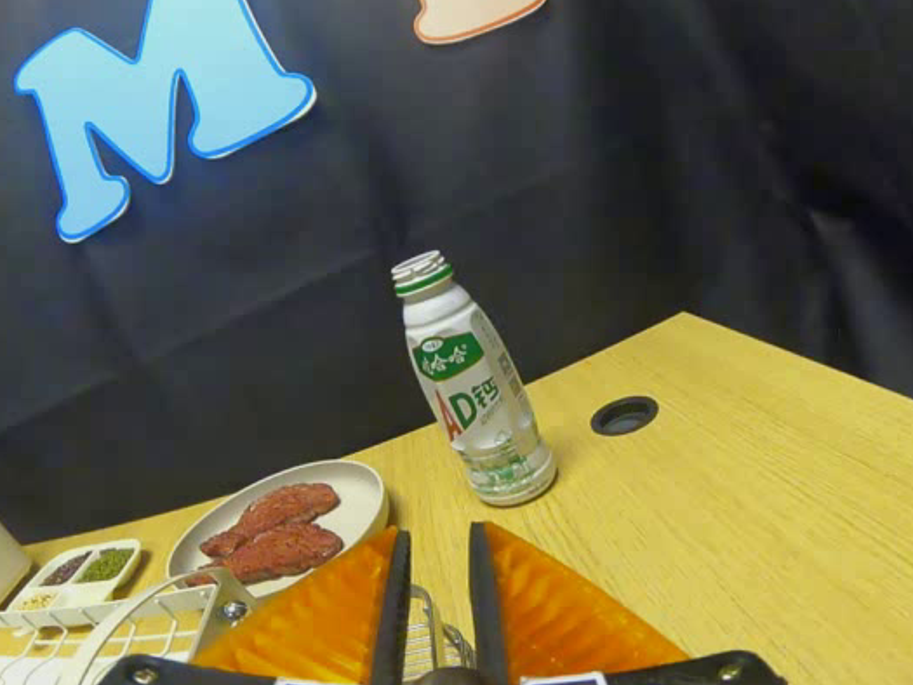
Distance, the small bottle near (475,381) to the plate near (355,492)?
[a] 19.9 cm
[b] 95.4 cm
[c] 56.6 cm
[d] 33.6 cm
[a] 19.9 cm
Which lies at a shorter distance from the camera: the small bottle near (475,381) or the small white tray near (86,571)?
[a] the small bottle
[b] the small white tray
[a] the small bottle
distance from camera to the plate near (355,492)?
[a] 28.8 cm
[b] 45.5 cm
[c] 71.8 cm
[b] 45.5 cm
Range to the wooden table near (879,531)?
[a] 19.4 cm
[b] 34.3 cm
[a] 19.4 cm
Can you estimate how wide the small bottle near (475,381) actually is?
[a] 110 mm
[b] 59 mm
[b] 59 mm
